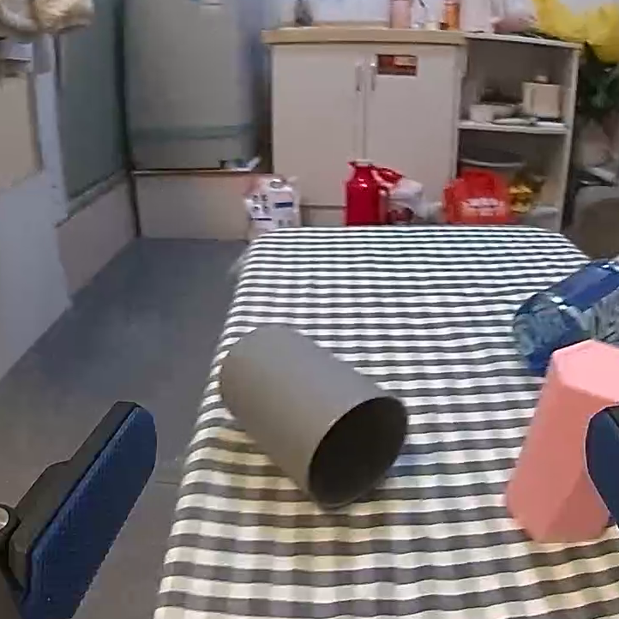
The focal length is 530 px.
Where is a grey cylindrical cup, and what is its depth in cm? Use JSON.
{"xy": [310, 424], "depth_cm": 24.7}
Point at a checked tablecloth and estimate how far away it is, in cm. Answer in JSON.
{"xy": [432, 573], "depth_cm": 22.8}
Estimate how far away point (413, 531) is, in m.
0.25
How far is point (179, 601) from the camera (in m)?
0.20
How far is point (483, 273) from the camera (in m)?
0.56
